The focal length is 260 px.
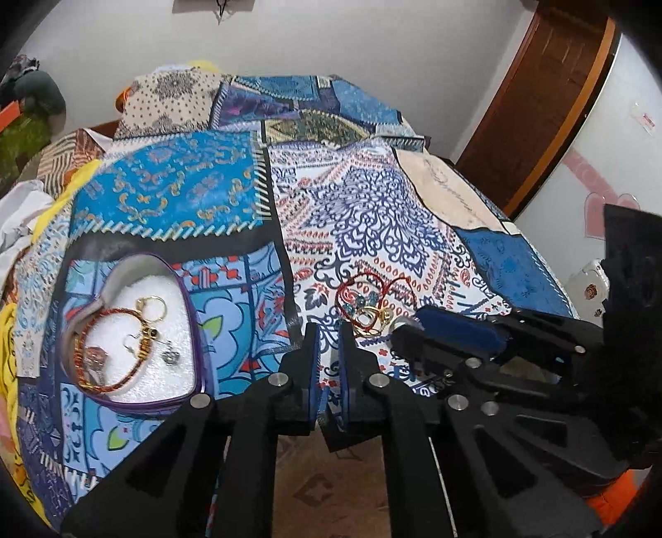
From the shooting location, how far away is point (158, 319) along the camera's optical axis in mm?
123

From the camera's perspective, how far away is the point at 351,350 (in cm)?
9.6

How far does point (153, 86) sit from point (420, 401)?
0.672m

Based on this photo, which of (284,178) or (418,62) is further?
(418,62)

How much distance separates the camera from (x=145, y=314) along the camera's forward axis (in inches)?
4.79

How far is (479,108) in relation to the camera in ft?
5.167

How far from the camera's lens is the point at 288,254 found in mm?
183

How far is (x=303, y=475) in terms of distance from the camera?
81 millimetres

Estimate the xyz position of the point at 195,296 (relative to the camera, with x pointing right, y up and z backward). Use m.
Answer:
(-0.097, -0.021, -0.162)

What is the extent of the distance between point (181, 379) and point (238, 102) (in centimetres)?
59.8

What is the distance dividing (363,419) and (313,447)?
0.042 meters

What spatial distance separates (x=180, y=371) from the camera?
0.105 m

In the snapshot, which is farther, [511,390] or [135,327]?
[135,327]

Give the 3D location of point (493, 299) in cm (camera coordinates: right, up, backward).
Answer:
(13.3, -2.6, -17.8)

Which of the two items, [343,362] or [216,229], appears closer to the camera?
[343,362]

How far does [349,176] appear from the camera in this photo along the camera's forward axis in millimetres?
246

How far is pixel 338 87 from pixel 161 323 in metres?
0.803

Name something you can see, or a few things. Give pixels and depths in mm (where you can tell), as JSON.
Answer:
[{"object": "red-gold bracelet", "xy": [109, 351]}, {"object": "wooden door", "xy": [533, 103]}, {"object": "purple heart-shaped box", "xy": [195, 314], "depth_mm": 129}]
